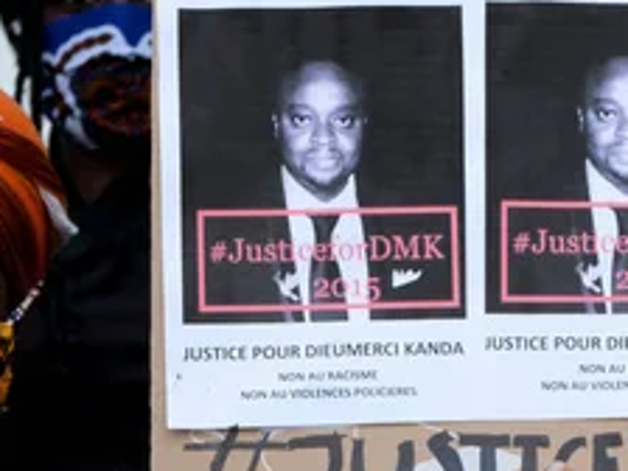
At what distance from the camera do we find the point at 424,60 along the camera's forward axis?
3.07 metres

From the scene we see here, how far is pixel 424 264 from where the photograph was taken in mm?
3036

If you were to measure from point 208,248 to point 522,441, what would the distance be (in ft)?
1.32

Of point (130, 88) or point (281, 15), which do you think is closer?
point (281, 15)

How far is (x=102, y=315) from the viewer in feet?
14.0

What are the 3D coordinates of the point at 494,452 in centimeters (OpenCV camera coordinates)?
(20, 24, 302)

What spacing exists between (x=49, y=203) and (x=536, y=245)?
892 millimetres

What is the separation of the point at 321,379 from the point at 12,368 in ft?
2.25

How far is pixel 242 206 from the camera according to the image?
3054mm

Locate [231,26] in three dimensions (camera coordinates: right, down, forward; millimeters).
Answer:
(-91, -229, 3071)

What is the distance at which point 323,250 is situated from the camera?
3045 mm

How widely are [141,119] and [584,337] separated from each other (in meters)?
1.50

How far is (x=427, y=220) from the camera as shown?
9.98 ft

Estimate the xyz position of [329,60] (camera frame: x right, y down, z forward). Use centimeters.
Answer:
(2, -19, 307)

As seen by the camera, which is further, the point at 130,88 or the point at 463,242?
the point at 130,88

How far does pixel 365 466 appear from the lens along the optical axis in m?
3.01

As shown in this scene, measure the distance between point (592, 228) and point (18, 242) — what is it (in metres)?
0.88

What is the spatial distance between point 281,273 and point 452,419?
0.80ft

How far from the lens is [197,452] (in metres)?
3.04

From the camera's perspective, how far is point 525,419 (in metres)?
3.01
